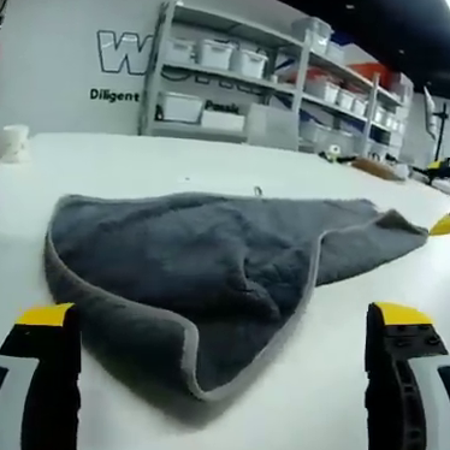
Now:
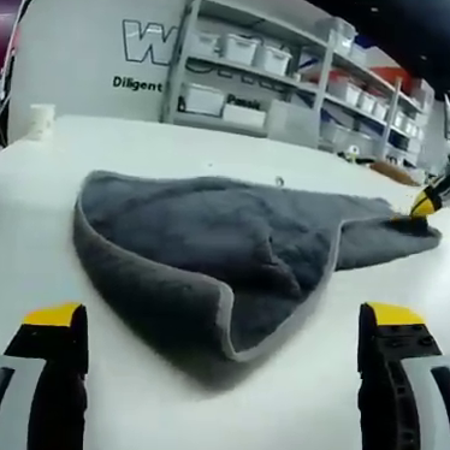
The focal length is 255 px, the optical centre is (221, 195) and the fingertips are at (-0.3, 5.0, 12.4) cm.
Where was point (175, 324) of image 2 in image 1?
[146, 363]
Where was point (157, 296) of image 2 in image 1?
[125, 337]
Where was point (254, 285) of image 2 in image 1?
[231, 313]
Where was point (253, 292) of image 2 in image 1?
[230, 320]
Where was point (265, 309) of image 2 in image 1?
[242, 339]
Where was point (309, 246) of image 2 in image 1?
[288, 264]
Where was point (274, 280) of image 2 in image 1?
[251, 307]
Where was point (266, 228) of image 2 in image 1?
[242, 248]
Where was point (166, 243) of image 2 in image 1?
[137, 272]
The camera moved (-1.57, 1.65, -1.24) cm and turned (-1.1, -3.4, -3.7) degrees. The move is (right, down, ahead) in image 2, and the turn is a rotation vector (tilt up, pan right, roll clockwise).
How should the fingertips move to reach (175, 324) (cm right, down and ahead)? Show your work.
Same point in image 1: (146, 363)
Lens distortion: too large to triangulate
Estimated depth ≈ 14.7 cm
Right of the camera ≈ -3.0 cm
Down from the camera ≈ 8.3 cm
From the fingertips = (right, down, depth) - fingertips = (-3.0, 8.3, 14.7) - (-0.3, 5.0, 12.4) = (-2.7, 3.3, 2.3) cm
Between the fingers? no
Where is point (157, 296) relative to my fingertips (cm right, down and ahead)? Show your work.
Same point in image 1: (125, 337)
Lens distortion: too large to triangulate
Estimated depth ≈ 15.5 cm
Right of the camera ≈ -4.3 cm
Down from the camera ≈ 6.6 cm
From the fingertips = (right, down, depth) - fingertips = (-4.3, 6.6, 15.5) - (-0.3, 5.0, 12.4) = (-4.0, 1.6, 3.1) cm
Between the fingers? no
